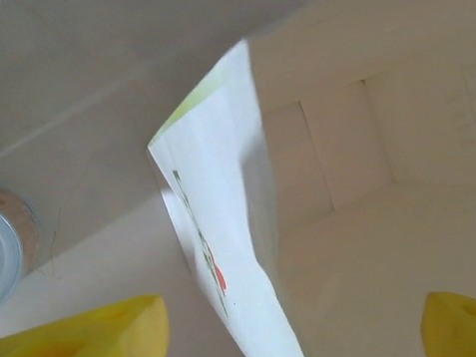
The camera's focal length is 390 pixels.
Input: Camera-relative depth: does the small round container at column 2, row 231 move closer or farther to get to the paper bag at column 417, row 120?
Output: Farther
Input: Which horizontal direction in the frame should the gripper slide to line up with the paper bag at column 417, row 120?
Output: Right
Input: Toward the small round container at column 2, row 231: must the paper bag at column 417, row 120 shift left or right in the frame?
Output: Left
